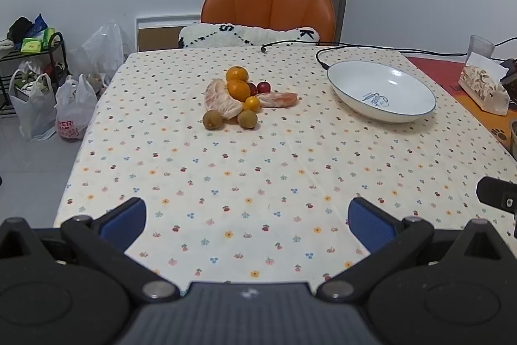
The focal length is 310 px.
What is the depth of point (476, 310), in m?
0.04
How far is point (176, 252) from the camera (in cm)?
25.9
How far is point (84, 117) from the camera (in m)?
1.43
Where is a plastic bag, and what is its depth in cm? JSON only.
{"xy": [73, 113], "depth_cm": 139.3}
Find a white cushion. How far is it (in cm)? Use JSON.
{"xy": [249, 35], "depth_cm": 98.7}
